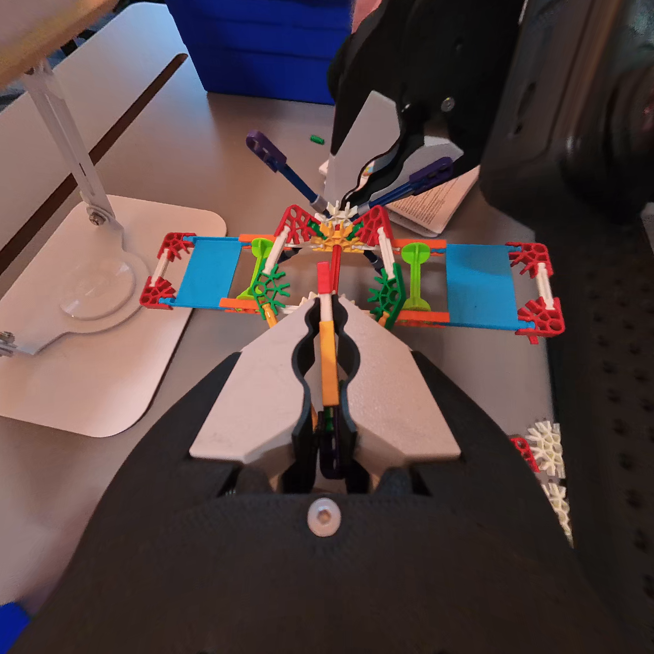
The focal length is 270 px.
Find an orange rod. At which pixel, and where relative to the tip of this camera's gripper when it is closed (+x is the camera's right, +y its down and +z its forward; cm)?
(328, 361), offset (0.1, 3.0, -3.3)

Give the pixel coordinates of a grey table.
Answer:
[226,134]

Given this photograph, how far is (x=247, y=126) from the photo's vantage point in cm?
35.6

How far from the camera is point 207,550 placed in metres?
0.045

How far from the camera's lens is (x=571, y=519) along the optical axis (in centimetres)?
17.9

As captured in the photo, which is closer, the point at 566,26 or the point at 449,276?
the point at 566,26

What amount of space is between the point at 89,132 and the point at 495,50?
46.0cm

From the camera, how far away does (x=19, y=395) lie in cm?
21.1

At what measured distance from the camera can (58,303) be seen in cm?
23.7

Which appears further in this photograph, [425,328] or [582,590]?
[425,328]

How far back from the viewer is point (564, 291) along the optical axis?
240mm

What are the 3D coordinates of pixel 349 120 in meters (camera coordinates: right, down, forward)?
(0.011, -0.105, 0.140)

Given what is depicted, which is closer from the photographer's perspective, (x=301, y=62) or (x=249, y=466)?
(x=249, y=466)

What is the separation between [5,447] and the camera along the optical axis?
0.199 m

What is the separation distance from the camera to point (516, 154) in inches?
2.58

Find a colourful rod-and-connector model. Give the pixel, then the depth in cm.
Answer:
(387, 294), 16.0 cm

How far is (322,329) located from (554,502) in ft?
0.672

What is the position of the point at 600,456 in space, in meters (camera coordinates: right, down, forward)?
(0.182, 0.086, 0.183)

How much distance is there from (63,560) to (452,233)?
1.317 ft

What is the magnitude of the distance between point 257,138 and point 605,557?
0.311 meters
